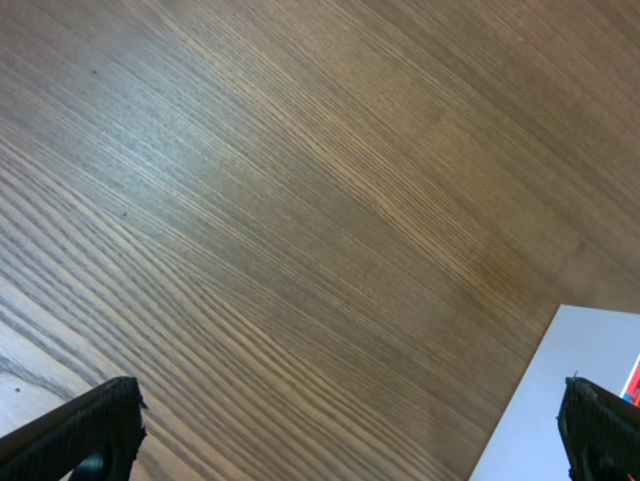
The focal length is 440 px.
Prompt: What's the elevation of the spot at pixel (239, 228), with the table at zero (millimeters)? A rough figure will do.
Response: 0 mm.

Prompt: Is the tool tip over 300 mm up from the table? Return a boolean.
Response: False.

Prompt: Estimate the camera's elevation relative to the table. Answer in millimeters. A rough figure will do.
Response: 319 mm.

